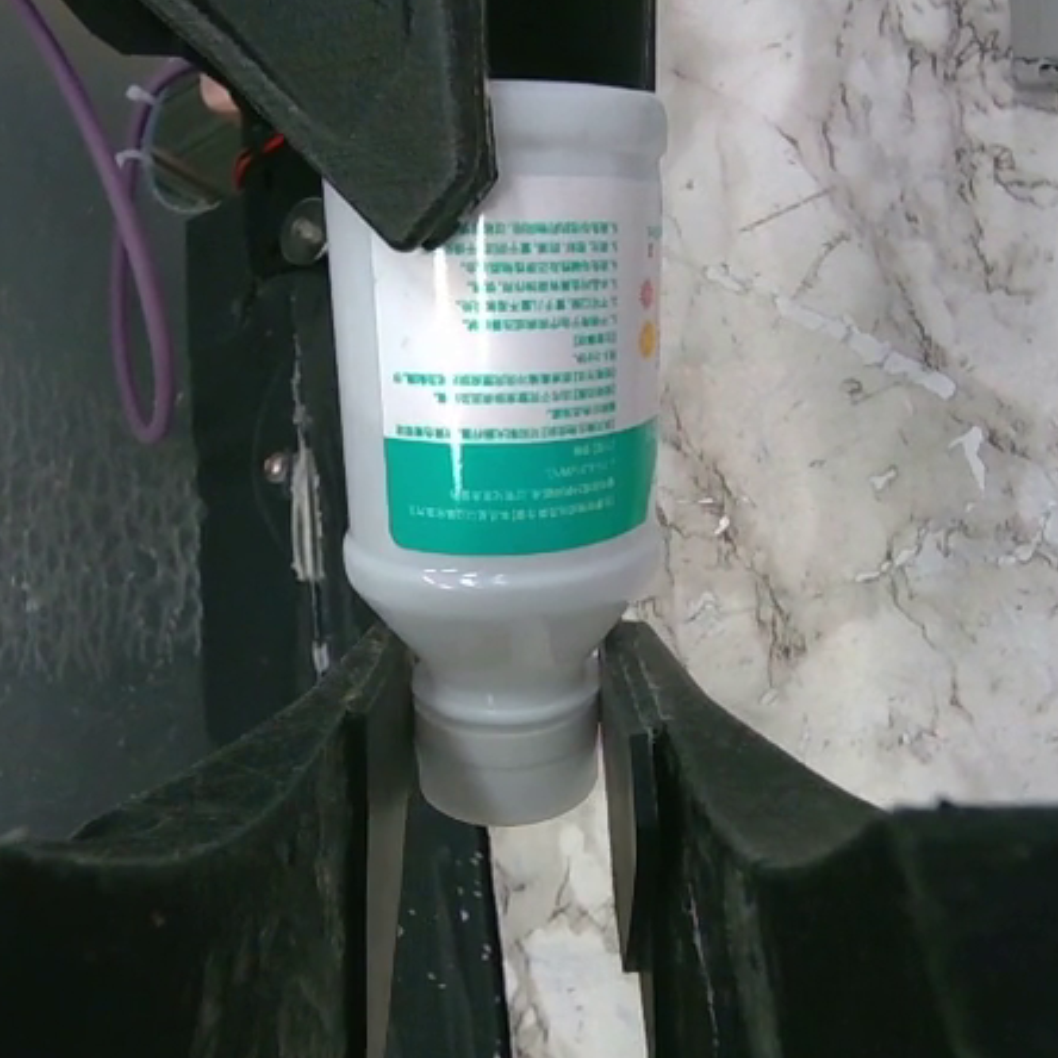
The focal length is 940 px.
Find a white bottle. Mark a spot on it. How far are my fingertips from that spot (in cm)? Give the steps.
Where the fingertips would meet: at (511, 634), depth ≈ 14.9 cm
White bottle: at (499, 389), depth ≈ 10.8 cm
Ahead = object depth − fingertip depth = 10.8 − 14.9 = -4.1 cm
Right of the fingertips ≈ 0.0 cm
Down from the fingertips ≈ -3.3 cm
Straight-line distance = √(ahead² + right² + down²) = √((-4.1)² + 0.0² + (-3.3)²) = 5.3 cm
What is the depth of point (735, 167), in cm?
31.5
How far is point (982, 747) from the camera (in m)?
0.255
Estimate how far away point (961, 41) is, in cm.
28.5
